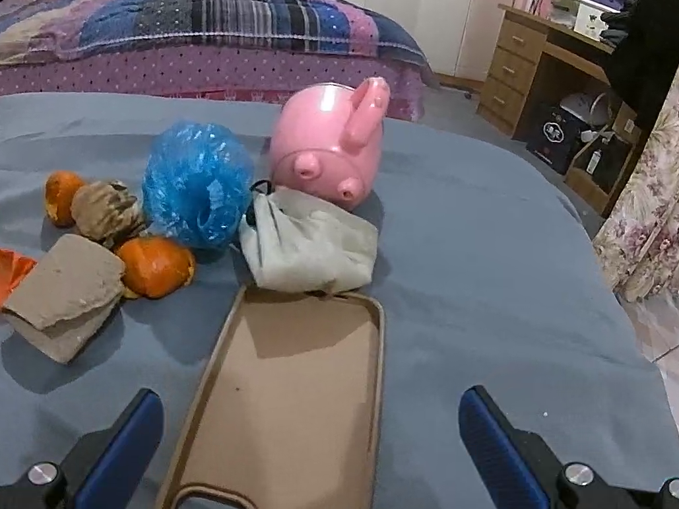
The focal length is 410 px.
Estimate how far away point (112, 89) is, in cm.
93.1
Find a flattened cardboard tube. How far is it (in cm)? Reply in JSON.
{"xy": [66, 300], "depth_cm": 16.3}
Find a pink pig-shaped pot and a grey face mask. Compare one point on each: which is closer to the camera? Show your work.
Pink pig-shaped pot: at (331, 148), depth: about 23.4 cm
Grey face mask: at (307, 244), depth: about 20.5 cm
Compare the depths: 20.5 < 23.4
Closer to the camera: grey face mask
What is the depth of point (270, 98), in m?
1.086
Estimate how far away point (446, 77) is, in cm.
259.3
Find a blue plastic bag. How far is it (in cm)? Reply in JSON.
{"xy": [194, 186], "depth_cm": 18.7}
